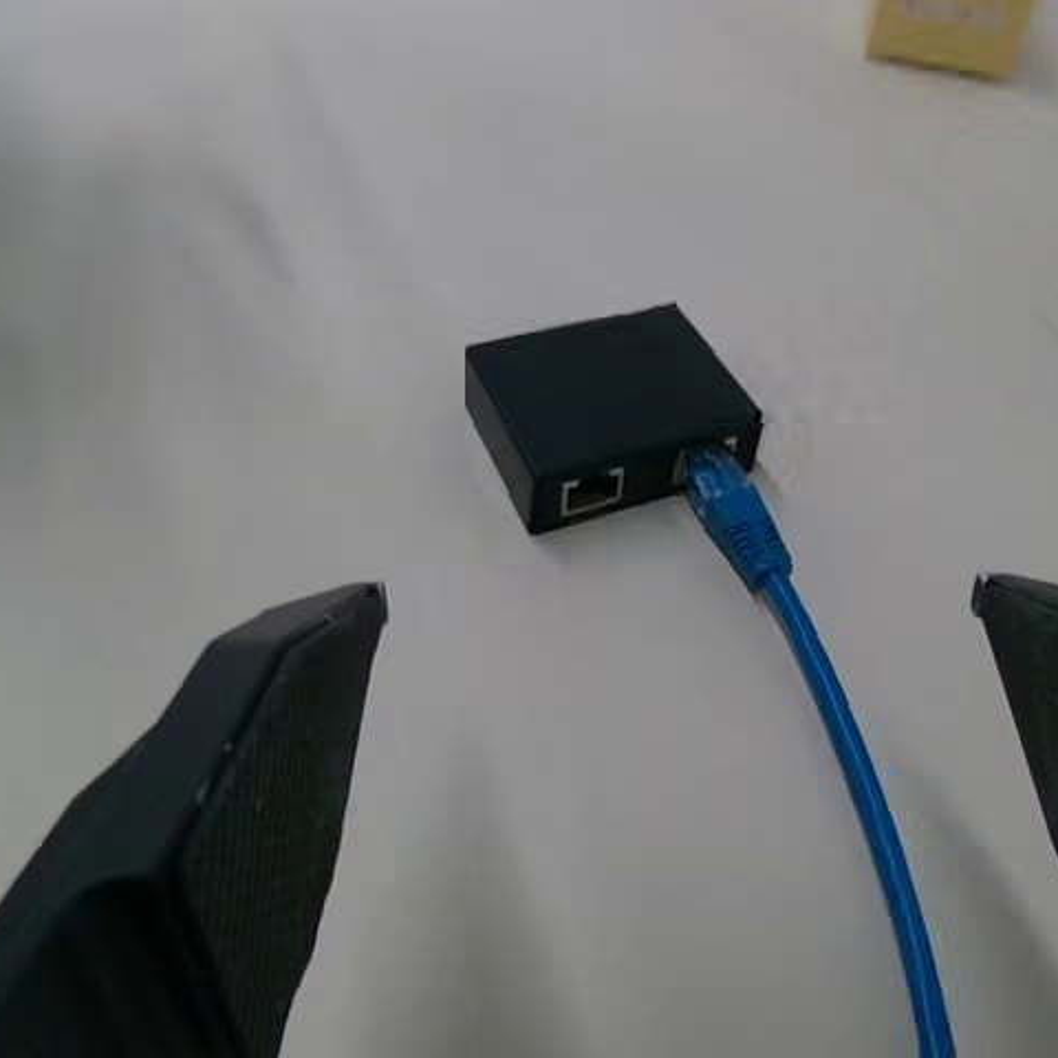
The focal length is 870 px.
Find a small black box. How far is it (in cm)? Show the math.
Location: (589, 413)
Edge pixels: (485, 446), (729, 374)
Size in pixels = √((729 − 485)² + (446 − 374)²) = 254 px
Real size ≈ 5.7 cm
Depth = focal length × real size / size in pixels = 870 × 5.7 / 254 = 19.5 cm
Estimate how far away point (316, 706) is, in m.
0.080
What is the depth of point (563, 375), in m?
0.194
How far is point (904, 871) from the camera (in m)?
0.136
